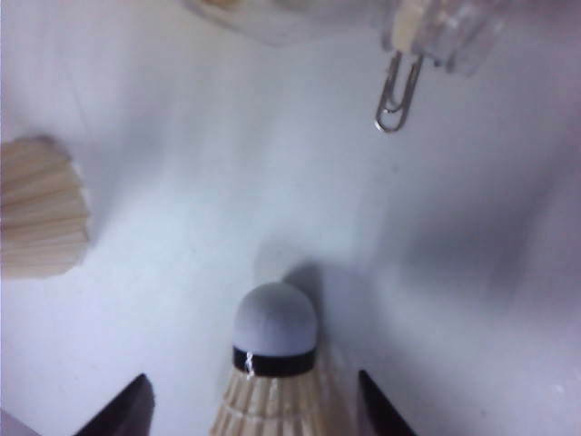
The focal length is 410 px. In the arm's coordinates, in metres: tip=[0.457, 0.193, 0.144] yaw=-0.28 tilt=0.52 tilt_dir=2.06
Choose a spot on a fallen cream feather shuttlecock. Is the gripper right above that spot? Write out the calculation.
Fallen cream feather shuttlecock: at (273, 364)
Where the gripper would land: (311, 317)
Error right in the picture ≈ -0.007 m
Error up in the picture ≈ -0.011 m
Picture right, in the arm's axes = (cos(yaw), sin(yaw)) = (cos(-0.28), sin(-0.28)) = (0.961, -0.276)
Picture up, in the arm's axes = (-sin(yaw), cos(yaw)) = (0.276, 0.961)
Move = error right · picture right + error up · picture up = -0.007 · (0.961, -0.276) + (-0.011) · (0.276, 0.961) = (-0.010, -0.009) m
New position = tip + move = (0.457, 0.193) + (-0.010, -0.009) = (0.447, 0.184) m
Length of the move = √((-0.010)² + (-0.009)²) = 0.013 m
Lined up (within 0.02 m)? 0.013 < 0.02, so yes
